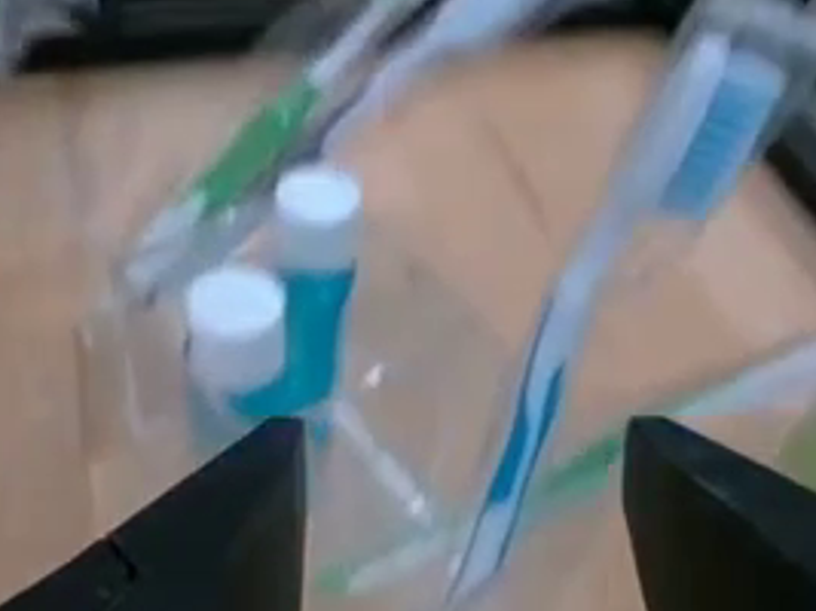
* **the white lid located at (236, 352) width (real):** 0.022 meters
